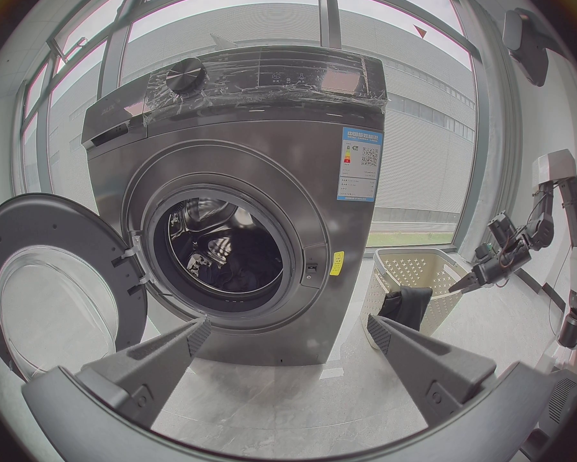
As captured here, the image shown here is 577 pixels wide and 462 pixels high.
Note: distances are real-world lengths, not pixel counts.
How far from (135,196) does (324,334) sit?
551mm

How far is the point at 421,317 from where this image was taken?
0.372 meters

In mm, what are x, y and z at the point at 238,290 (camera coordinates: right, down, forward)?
(-145, 171, 457)

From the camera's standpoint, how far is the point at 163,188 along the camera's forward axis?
0.806 ft

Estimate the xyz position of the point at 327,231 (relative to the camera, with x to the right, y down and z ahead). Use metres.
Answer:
(0.066, 0.000, 0.278)

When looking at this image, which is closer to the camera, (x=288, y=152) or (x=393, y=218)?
(x=288, y=152)

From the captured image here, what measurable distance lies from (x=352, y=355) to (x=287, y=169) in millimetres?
693

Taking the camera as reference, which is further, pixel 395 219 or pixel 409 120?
pixel 395 219

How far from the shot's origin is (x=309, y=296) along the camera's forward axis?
13.50 inches

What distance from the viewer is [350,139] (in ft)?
0.709

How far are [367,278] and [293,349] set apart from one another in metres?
0.709

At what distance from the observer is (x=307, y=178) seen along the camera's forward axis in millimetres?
241

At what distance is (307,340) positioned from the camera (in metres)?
0.413

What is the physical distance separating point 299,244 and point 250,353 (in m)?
0.415

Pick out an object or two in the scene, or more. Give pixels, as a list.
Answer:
- drum [224,249]

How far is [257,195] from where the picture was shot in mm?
259

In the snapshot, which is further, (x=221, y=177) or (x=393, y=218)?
(x=393, y=218)

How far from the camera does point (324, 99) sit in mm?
188
